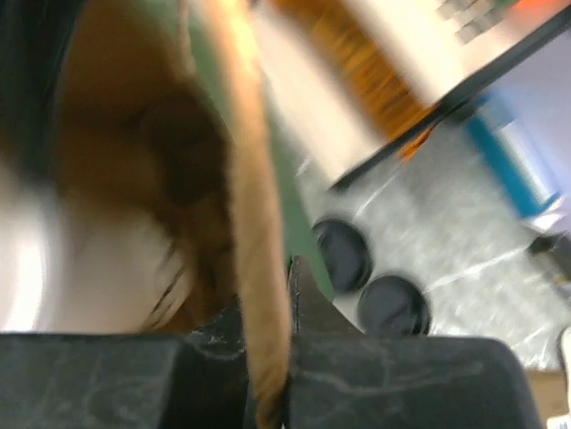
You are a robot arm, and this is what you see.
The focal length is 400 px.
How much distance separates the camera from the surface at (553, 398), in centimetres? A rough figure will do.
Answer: about 48 centimetres
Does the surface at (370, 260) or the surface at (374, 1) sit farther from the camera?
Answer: the surface at (370, 260)
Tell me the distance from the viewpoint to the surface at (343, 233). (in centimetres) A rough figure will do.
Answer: about 48 centimetres
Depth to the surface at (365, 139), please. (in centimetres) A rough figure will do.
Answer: about 50 centimetres
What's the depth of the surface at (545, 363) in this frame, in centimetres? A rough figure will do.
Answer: about 52 centimetres
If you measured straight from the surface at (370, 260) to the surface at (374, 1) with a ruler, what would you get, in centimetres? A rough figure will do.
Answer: about 28 centimetres
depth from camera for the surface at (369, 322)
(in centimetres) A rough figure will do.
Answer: about 46 centimetres
